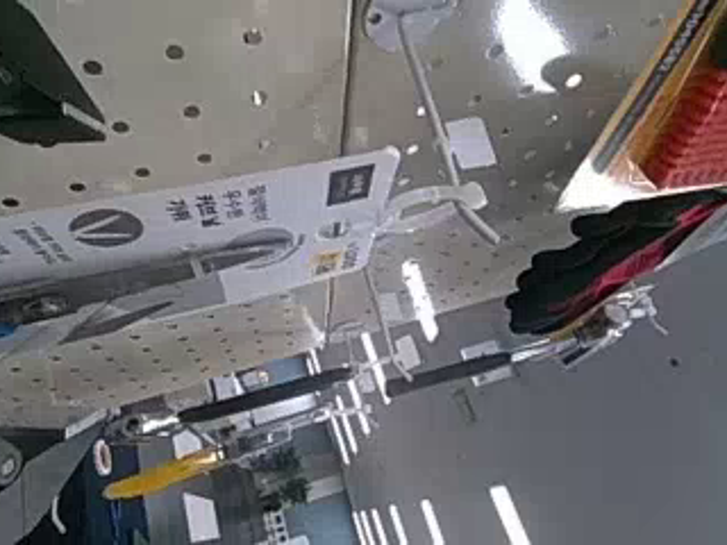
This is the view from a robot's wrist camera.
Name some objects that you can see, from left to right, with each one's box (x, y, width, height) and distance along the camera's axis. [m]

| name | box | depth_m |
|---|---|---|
| yellow handled tool | [102, 447, 123, 53] | 0.421 |
| black handled tool | [177, 368, 177, 57] | 0.303 |

